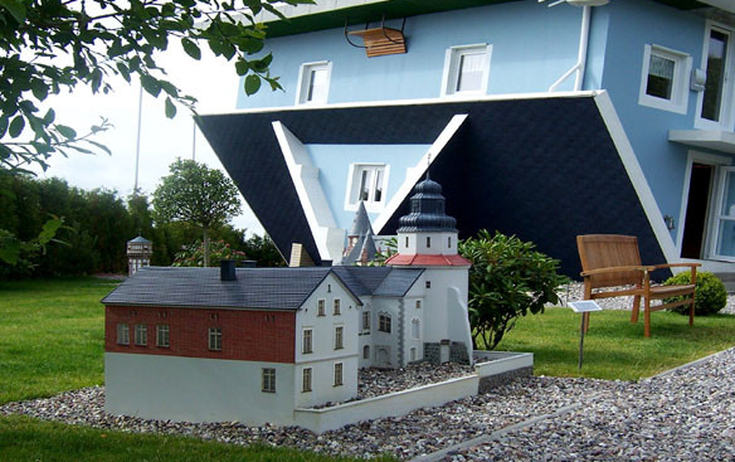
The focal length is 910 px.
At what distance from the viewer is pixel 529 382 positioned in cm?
916

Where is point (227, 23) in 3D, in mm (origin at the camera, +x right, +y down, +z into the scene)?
(-780, -1158, 5085)

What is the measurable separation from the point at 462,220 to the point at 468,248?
857cm

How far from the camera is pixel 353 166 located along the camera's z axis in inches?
796

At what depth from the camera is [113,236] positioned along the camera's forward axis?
24575 millimetres

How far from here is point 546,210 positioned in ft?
57.8

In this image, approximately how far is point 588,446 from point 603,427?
0.70 metres

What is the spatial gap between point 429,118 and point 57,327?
26.8 ft

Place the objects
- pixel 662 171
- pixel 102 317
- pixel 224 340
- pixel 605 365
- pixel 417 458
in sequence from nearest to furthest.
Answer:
1. pixel 417 458
2. pixel 224 340
3. pixel 605 365
4. pixel 102 317
5. pixel 662 171

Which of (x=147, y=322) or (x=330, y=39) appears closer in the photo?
(x=147, y=322)

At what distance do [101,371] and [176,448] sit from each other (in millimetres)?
4209

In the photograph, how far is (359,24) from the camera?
20.3m

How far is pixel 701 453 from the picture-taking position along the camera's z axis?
20.1 feet

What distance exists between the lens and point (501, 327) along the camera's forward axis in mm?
11240

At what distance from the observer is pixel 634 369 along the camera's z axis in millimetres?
9610

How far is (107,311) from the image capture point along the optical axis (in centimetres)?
768

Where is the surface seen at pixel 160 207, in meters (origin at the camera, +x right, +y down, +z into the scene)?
(-4.81, -0.56, 21.34)

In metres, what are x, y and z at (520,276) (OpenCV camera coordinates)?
(1.75, 0.52, 10.33)

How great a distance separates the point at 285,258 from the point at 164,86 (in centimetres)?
1814

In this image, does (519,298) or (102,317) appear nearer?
(519,298)

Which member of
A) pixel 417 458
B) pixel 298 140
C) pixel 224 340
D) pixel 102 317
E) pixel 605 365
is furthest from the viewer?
pixel 298 140

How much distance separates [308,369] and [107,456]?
1728 millimetres

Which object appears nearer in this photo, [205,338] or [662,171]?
[205,338]
